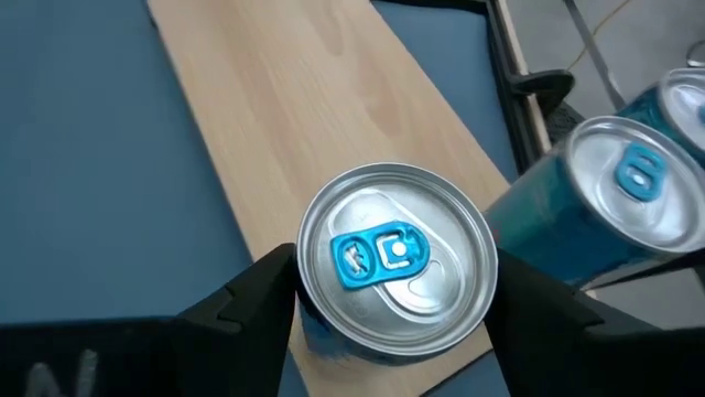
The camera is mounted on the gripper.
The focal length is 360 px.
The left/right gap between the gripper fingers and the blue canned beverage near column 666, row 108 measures 4.4 in to the right.
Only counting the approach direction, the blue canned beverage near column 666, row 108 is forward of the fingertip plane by 1.9 in.
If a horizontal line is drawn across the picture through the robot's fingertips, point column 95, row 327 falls below it.
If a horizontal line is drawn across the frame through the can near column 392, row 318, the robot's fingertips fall above it.
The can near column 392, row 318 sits 0.8 in from the gripper's fingertips.
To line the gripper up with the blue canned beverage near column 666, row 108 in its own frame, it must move 1.6 in up.
